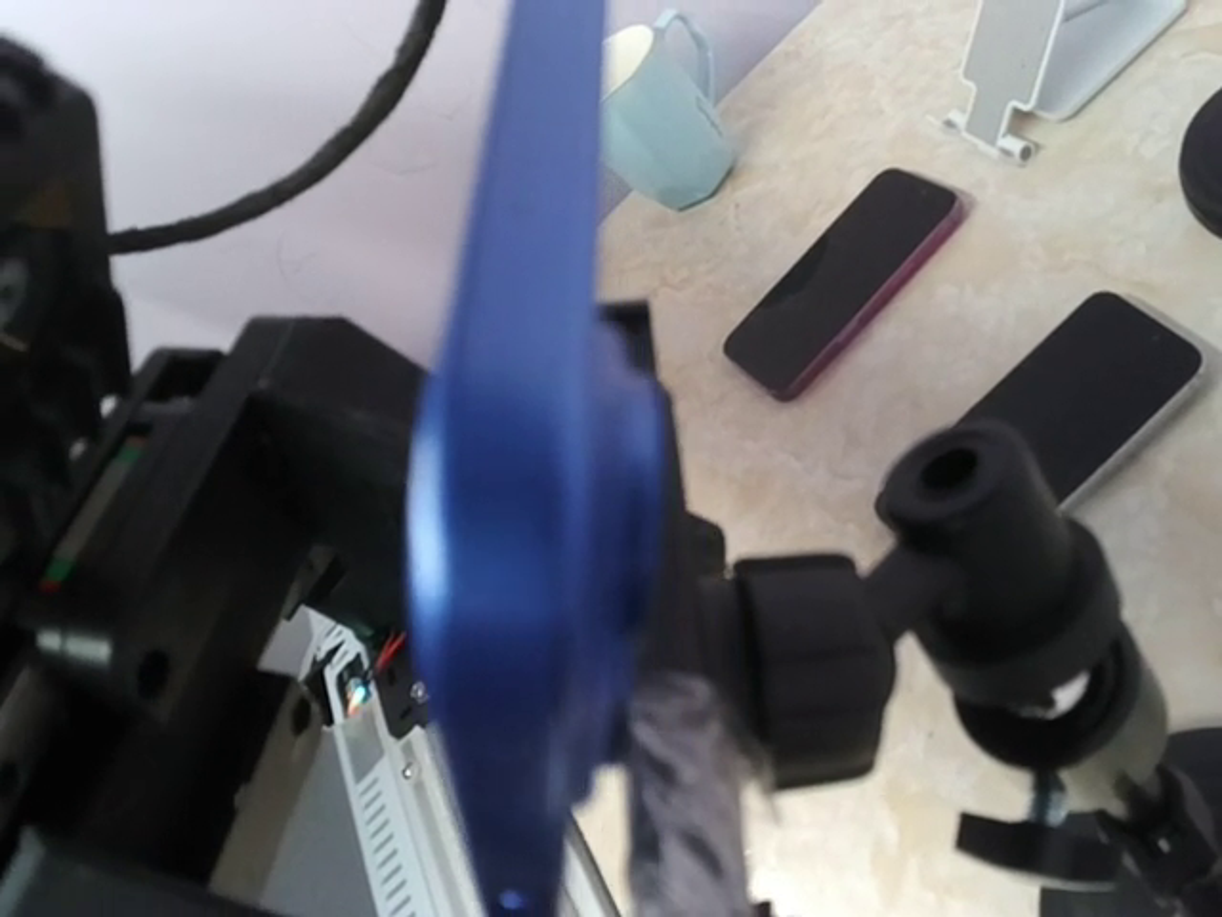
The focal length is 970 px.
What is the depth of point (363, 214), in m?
0.712
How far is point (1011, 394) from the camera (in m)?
0.407
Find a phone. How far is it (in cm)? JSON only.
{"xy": [905, 214], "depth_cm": 50.6}
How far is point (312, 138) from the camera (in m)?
0.667
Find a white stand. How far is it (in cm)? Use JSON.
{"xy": [1041, 56], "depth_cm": 45.1}
